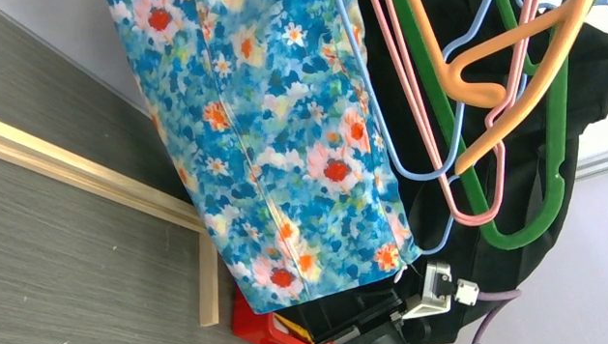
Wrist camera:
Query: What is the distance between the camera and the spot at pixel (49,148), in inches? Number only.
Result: 14.3
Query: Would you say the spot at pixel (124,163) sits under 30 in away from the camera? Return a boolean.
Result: True
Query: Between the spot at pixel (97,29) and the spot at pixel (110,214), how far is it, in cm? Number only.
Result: 18.5
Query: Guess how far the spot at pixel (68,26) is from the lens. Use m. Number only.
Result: 0.380
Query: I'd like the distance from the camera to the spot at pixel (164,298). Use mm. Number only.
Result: 475
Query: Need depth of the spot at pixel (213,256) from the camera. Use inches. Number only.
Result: 21.0
